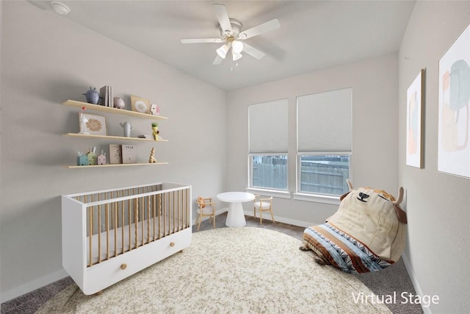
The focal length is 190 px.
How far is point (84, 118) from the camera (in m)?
1.99
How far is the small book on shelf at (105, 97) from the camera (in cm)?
213.7
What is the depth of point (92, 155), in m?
2.09
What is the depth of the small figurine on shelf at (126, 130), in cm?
235.7
